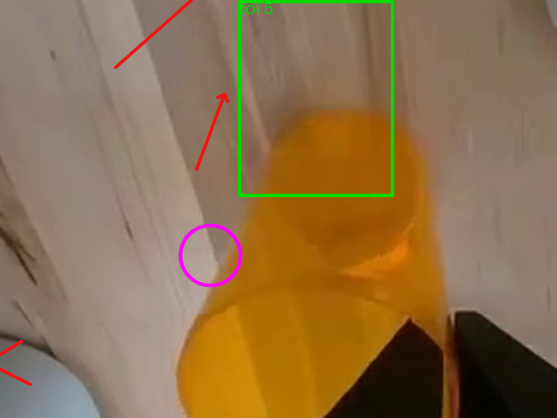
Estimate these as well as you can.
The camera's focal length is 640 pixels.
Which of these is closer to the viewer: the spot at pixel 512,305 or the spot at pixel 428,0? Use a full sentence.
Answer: Of the spot at pixel 512,305 and the spot at pixel 428,0, nearest the camera position is the spot at pixel 428,0.
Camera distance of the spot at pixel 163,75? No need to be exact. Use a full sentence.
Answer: The camera is separated from the spot at pixel 163,75 by 0.14 meters.
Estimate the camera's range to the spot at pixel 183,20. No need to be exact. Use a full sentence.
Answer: The photo places the spot at pixel 183,20 at a depth of 0.14 meters.
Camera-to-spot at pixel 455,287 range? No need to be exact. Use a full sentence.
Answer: From where the picture was taken, the spot at pixel 455,287 is about 0.16 meters away.
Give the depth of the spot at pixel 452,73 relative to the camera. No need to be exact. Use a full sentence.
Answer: The camera is separated from the spot at pixel 452,73 by 0.13 meters.
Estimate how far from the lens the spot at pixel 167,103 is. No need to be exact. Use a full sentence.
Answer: Measured from the camera, the spot at pixel 167,103 is 0.15 meters away.
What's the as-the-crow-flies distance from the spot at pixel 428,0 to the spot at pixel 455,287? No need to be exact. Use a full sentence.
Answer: Measured in 3D, the distance from the spot at pixel 428,0 to the spot at pixel 455,287 is 0.07 meters.
